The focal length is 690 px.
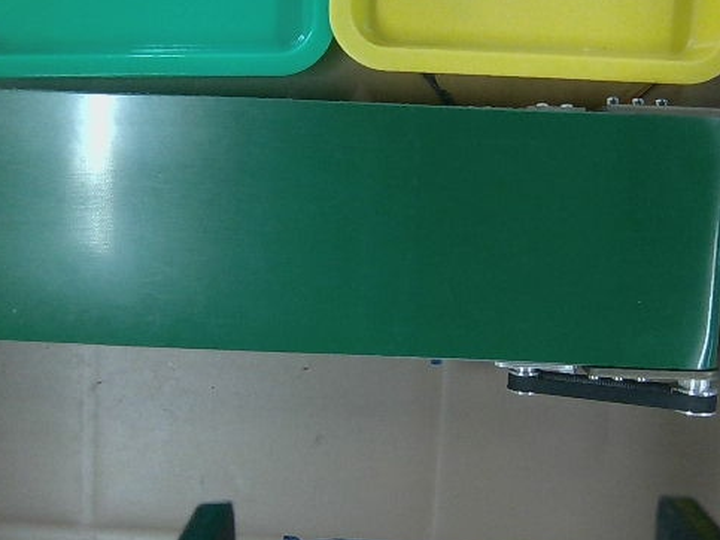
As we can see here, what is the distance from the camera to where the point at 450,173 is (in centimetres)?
39.9

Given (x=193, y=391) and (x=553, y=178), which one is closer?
(x=553, y=178)

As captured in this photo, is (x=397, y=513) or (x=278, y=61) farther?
(x=397, y=513)

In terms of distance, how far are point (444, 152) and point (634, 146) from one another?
11.0 cm

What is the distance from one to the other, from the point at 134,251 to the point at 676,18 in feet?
1.243

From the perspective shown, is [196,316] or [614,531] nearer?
[196,316]

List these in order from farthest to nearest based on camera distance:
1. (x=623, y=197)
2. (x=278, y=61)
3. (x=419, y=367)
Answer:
(x=419, y=367), (x=278, y=61), (x=623, y=197)

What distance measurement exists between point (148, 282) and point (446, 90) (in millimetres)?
229

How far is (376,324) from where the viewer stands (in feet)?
1.350

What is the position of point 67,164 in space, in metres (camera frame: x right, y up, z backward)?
(-0.170, 0.061, -0.410)

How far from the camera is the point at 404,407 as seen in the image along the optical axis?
0.490 meters

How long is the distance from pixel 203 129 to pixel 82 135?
0.230 ft

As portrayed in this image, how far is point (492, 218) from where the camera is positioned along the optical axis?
400mm

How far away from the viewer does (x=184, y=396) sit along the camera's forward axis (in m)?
0.498

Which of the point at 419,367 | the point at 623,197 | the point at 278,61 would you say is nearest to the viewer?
the point at 623,197

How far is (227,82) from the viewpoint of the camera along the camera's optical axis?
1.523ft

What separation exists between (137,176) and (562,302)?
26.0 centimetres

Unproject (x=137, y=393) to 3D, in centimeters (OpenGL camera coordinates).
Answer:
(-15.7, -8.7, -49.9)

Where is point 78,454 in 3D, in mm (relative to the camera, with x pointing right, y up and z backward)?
(-202, -132, -507)

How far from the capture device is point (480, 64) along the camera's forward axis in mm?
432

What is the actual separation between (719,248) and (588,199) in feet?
0.272

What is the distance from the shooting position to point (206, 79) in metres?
0.463

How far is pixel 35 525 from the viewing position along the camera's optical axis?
0.515m
